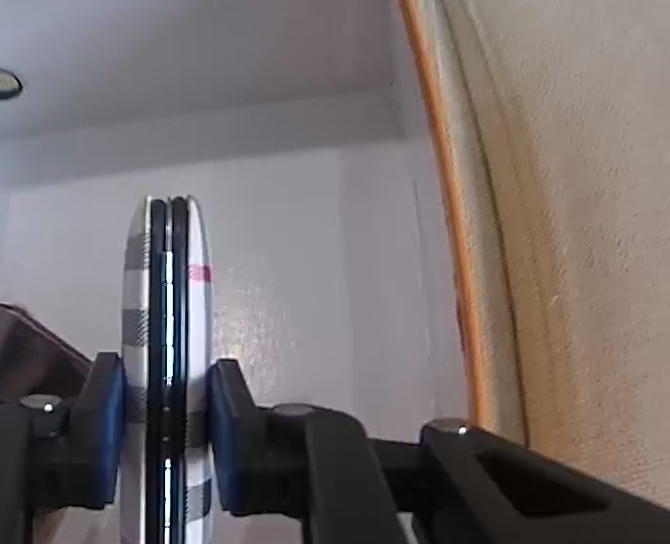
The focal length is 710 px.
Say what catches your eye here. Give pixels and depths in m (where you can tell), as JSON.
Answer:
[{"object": "photo card box", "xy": [0, 365]}, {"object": "flat plaid case", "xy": [168, 317], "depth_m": 0.130}, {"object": "orange box", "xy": [446, 173], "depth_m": 0.178}]

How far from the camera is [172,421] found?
0.123 m

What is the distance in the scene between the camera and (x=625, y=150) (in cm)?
28.8

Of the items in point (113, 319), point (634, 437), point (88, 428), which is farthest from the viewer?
point (113, 319)

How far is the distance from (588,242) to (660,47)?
11.5 cm

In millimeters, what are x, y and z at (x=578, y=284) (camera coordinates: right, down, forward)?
(94, 6, 267)

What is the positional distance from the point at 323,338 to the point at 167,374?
0.481 feet

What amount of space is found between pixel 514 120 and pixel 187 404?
0.743ft

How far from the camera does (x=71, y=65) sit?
0.928ft

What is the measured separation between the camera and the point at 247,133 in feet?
1.022

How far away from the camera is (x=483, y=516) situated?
0.234 feet

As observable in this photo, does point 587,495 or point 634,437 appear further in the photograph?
point 634,437

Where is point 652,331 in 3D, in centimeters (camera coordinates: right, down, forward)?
(12.1, 2.4, 25.4)

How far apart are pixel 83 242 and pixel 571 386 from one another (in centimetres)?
21.0

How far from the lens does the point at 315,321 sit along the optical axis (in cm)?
27.3

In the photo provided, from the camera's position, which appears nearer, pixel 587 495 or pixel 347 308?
pixel 587 495

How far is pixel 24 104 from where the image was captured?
303mm

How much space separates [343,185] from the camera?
0.295 metres
